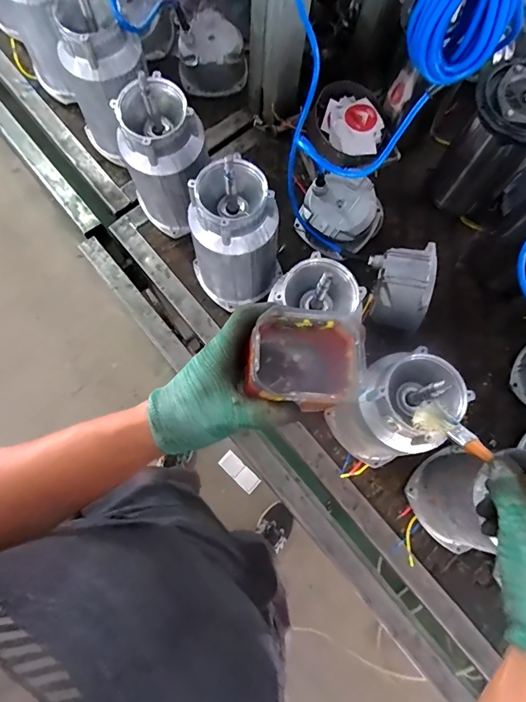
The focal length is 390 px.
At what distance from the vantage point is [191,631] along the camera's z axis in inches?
11.21

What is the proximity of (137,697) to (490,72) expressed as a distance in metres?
0.79

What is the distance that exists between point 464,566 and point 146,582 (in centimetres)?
49.8

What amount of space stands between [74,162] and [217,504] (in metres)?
1.08

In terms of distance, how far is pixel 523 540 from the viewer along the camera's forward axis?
0.938 ft

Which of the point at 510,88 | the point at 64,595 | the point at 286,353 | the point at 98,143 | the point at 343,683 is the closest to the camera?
the point at 64,595

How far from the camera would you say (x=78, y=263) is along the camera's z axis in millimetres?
1765

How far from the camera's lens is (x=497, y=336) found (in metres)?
0.72

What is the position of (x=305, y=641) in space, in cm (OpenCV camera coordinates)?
(14.1, 96.4, 130.9)

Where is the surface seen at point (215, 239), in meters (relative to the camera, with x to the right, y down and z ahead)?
(-0.062, -0.144, 0.511)

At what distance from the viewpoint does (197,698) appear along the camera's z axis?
0.24m

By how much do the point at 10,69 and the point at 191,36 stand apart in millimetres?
354

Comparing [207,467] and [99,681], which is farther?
[207,467]

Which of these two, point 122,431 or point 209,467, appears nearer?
point 122,431

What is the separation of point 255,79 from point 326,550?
80.0 cm

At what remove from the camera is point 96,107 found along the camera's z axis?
63.3 centimetres

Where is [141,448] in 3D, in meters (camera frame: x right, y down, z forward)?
(-0.102, 0.082, 0.331)

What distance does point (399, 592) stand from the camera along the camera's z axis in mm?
1350

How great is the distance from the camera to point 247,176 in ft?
1.59

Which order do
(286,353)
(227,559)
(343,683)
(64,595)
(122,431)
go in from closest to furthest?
(64,595), (122,431), (286,353), (227,559), (343,683)

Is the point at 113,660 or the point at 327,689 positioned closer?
the point at 113,660

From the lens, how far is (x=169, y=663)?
24.8 cm

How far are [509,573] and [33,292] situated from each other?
198.7 cm
